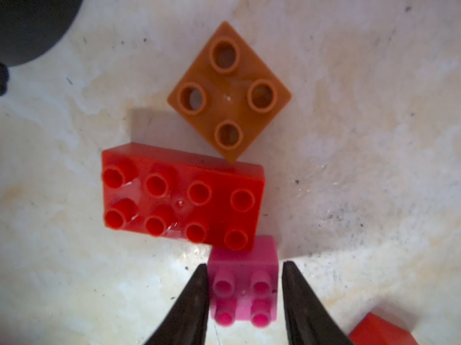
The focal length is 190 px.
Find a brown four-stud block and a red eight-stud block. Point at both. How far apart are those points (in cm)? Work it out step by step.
Brown four-stud block: pixel (229, 89), depth ≈ 6.5 cm
Red eight-stud block: pixel (181, 197), depth ≈ 7.7 cm
Difference across the image ≈ 4.1 cm
Depth difference = 7.7 - 6.5 = 1.2 cm
Total distance = sqrt(difference across the image^2 + depth difference^2) = sqrt(4.1^2 + 1.2^2) = 4.3 cm
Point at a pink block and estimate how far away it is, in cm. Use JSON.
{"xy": [244, 287], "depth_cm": 8.5}
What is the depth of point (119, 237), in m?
0.11
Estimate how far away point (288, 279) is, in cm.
8.6
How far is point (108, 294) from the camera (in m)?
0.12
